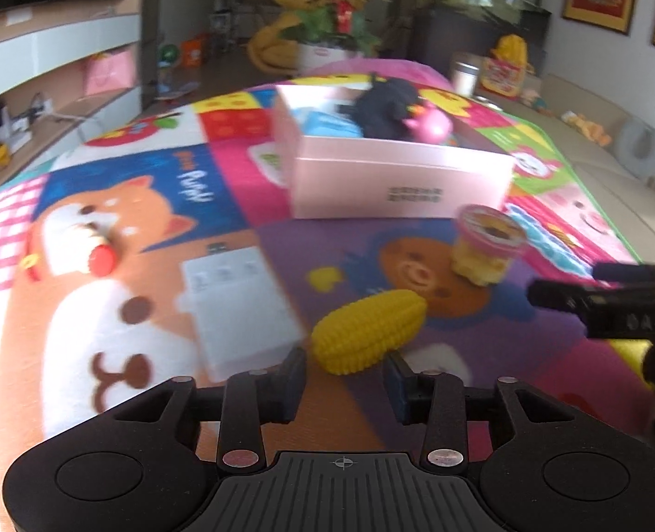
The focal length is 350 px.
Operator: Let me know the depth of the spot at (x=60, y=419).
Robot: 4.7 in
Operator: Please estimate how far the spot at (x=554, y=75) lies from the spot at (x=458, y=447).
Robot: 105.4 in
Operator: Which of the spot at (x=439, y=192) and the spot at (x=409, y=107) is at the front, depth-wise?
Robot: The spot at (x=439, y=192)
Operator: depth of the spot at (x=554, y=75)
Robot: 69.4 in
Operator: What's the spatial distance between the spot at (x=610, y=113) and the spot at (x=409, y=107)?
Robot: 75.7 in
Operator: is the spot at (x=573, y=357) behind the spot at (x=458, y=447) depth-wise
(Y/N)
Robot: Y
